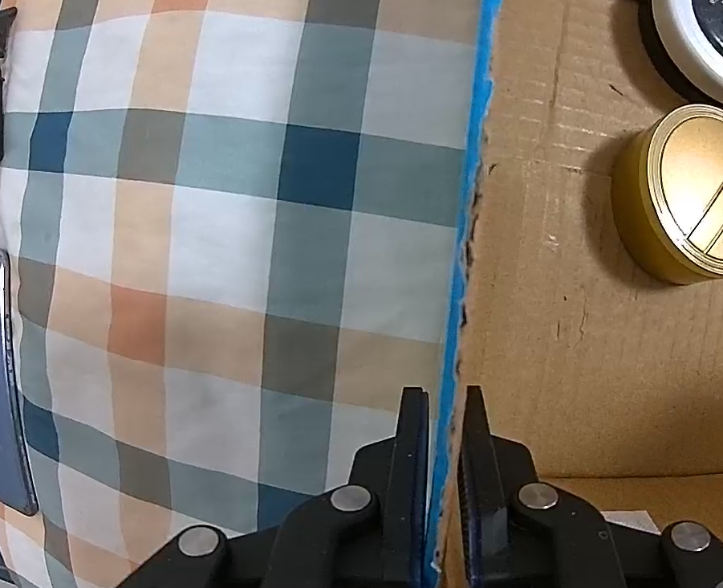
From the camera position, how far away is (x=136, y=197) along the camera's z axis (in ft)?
0.62

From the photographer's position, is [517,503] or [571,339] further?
[571,339]

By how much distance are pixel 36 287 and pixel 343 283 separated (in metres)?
0.16

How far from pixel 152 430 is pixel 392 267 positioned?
130 millimetres

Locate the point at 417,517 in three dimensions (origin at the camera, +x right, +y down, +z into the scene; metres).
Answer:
(0.008, 0.038, 0.077)

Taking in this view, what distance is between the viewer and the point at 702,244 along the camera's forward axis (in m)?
0.13

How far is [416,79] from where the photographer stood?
17.3 cm

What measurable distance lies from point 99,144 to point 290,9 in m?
0.10

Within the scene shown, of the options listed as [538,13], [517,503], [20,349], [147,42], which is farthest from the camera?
[20,349]

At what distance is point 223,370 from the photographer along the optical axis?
19.4 centimetres

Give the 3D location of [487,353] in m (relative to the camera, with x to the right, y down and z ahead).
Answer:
(0.046, 0.022, 0.175)

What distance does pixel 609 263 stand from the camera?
0.17m

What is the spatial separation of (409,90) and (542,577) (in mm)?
164

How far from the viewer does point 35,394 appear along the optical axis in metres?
0.21

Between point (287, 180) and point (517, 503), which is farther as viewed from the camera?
point (287, 180)

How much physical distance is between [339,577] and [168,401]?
6.01 inches

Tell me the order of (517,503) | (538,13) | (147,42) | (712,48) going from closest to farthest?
(517,503), (712,48), (538,13), (147,42)

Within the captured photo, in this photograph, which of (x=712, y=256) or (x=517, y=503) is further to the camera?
(x=712, y=256)

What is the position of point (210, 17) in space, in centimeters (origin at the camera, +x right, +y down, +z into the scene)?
(-6.8, -11.4, 17.8)

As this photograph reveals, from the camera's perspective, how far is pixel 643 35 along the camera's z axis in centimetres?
15.5

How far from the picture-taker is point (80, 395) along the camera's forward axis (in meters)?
0.21

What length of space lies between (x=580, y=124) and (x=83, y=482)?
0.930 ft

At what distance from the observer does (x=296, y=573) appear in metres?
0.06
